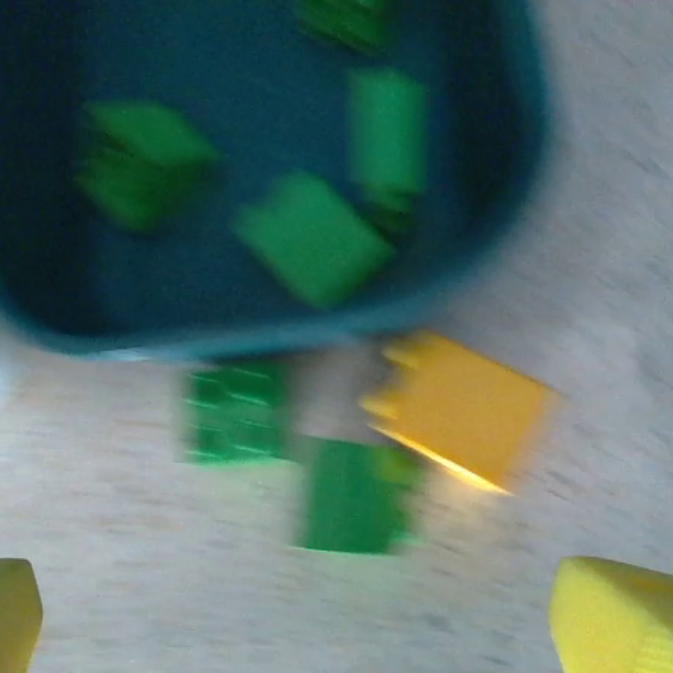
To line up with the teal tray at (88, 288), the gripper must shift left.
To reach the small yellow plastic brick at (451, 404), the hand has to go right.
The left-right offset of the green lego at (319, 248) with respect to the end effector is 0.01 m to the right.
To line the gripper up with the green lego at (319, 248) in its own frame, it must move 0.02 m up.
